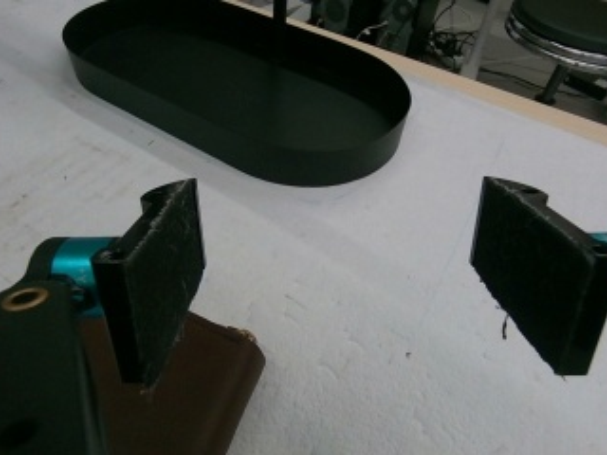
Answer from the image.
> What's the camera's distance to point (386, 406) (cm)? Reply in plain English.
Close to 17.8cm.
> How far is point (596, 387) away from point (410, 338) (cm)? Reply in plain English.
Roughly 8.7cm in a straight line.
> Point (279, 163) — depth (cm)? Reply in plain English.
Maybe 25.7cm.
